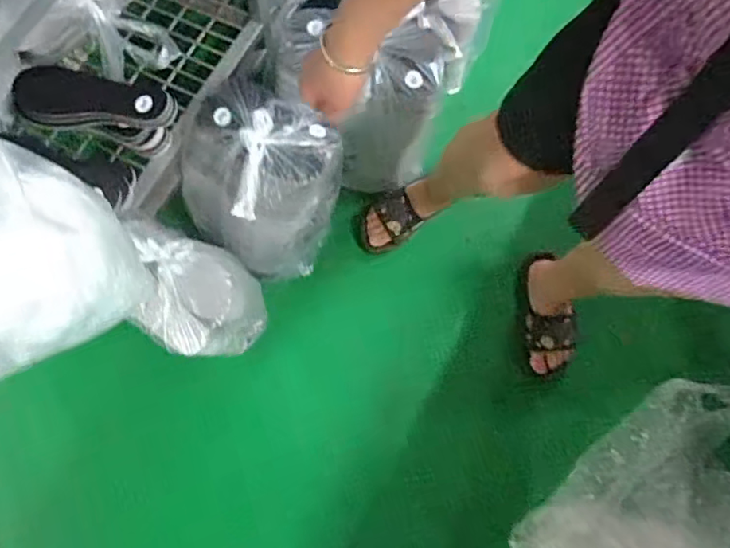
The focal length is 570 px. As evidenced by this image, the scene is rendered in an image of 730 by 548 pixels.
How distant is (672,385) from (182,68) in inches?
38.60

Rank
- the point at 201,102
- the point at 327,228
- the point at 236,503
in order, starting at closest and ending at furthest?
the point at 201,102, the point at 327,228, the point at 236,503

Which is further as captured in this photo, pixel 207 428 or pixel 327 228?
pixel 207 428

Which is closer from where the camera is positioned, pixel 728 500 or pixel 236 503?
pixel 728 500

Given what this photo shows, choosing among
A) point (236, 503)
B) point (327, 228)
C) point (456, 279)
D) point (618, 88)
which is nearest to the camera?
point (618, 88)

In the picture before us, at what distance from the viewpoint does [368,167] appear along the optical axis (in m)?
1.055

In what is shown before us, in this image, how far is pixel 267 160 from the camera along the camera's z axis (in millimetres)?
857

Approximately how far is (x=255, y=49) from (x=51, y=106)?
355 mm

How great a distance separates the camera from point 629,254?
594 mm

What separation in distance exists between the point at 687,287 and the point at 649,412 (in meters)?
0.454

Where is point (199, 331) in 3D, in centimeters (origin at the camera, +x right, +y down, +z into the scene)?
(-23.6, 8.1, 78.4)

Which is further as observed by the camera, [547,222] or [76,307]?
[547,222]

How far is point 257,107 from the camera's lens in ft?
2.784

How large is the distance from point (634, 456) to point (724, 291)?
47.8 cm

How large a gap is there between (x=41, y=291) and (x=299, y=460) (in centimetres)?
104.9

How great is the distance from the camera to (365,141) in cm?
103.9

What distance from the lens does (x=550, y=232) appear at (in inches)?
42.08

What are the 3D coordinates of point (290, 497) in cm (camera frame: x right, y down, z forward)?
(-18.2, 53.3, 134.8)

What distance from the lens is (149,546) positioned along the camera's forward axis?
118.1 centimetres

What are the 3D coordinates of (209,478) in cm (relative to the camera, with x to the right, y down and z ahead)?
(-37.3, 48.4, 132.4)

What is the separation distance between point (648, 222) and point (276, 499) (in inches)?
43.04

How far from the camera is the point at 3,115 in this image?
86.5 cm

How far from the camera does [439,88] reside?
886 mm
